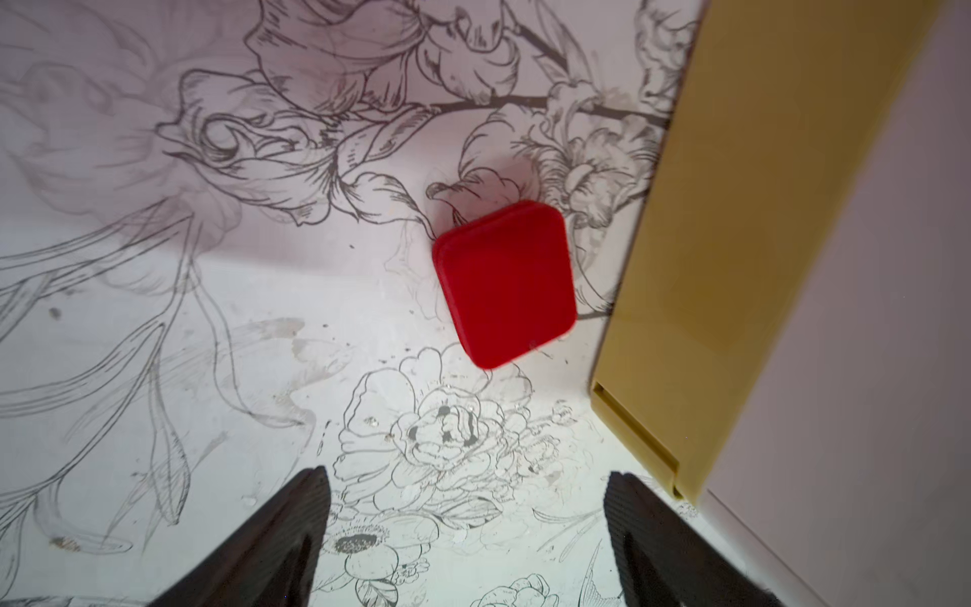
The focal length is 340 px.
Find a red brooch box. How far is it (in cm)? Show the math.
Location: (503, 284)
Edges: (447, 306), (571, 262)
Size in pixels = √((571 − 447)² + (306 − 262)²) = 132 px
Real size ≈ 5.5 cm
Depth = focal length × real size ÷ size in pixels = 340 × 5.5 ÷ 132 = 14.2 cm
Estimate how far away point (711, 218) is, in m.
0.137
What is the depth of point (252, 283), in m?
0.129
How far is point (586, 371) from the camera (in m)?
0.202
